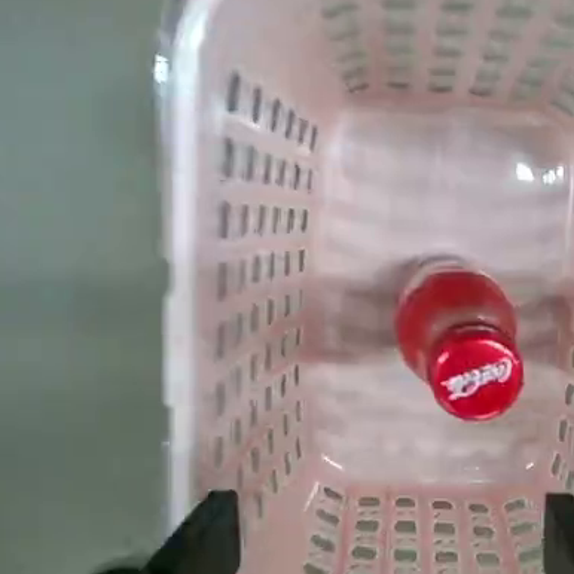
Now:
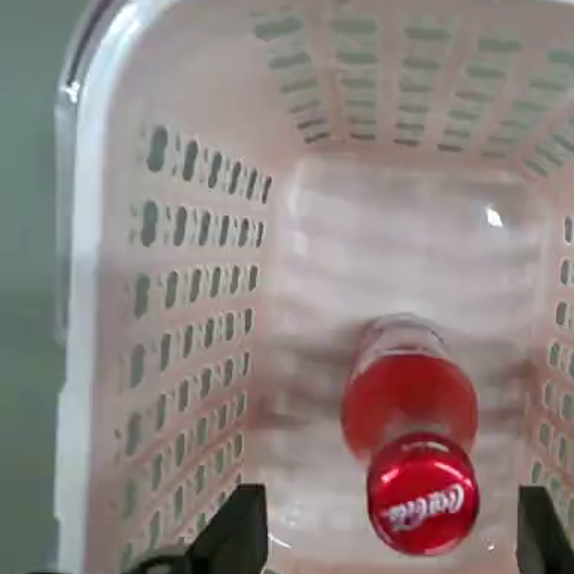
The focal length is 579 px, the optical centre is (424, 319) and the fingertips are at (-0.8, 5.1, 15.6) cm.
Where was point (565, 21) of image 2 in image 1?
out of view
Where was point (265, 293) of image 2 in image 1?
[315, 236]
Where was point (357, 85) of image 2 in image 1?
[398, 32]
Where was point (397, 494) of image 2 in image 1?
[454, 368]
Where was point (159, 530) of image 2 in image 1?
[239, 437]
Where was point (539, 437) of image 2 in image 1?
[571, 362]
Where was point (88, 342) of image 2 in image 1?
[189, 255]
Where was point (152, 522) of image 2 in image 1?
[235, 426]
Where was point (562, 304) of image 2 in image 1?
out of view
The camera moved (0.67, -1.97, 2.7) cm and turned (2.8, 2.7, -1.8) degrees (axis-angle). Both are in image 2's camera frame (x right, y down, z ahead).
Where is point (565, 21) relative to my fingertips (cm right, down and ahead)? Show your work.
Match in image 1: out of view, so can't triangulate
Depth by eye ≈ 15.2 cm
Right of the camera = (x - centre x) · depth / focal length = (565 - 424) · 15.2 / 579 = 3.7 cm
Down from the camera = (y - centre y) · depth / focal length = (21 - 319) · 15.2 / 579 = -7.8 cm
From the fingertips = (right, down, depth) - fingertips = (3.7, -7.8, 15.2) - (-0.8, 5.1, 15.6) = (4.5, -12.9, -0.4) cm
If I closed now, would that point be between the fingertips? no
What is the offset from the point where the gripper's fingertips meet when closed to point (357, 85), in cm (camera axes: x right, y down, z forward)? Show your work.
Match in image 1: (398, 32)
Lens distortion: small
Corrected for the turn = (398, 32) rotated by (-2.8, -2.7, 1.8) degrees = (380, 65)
Shift in x = 380 - 357 = 23 px
Pixels from centre = 380 - 424 = -44 px
Depth = (focal length · move right - pixels from centre · move ahead) / shift = (579 · 0.67 - (-44) · 2.7) / 23 = (387.93 - (-118.8)) / 23 = 506.73 / 23 = 22.0 cm
Right of the camera = (x - centre x) · depth / focal length = (357 - 424) · 22.0 / 579 = -2.5 cm
Down from the camera = (y - centre y) · depth / focal length = (85 - 319) · 22.0 / 579 = -8.9 cm
From the fingertips = (right, down, depth) - fingertips = (-2.5, -8.9, 22.0) - (-0.8, 5.1, 15.6) = (-1.7, -14.0, 6.4) cm
If I closed now, would that point be between the fingertips? no
